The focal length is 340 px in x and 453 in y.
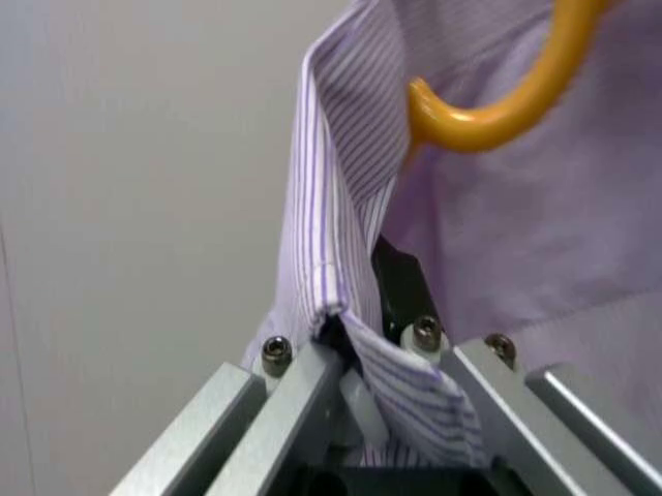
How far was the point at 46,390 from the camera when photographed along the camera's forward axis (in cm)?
38.7

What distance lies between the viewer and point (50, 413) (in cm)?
38.6

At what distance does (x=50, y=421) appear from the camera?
0.39 meters
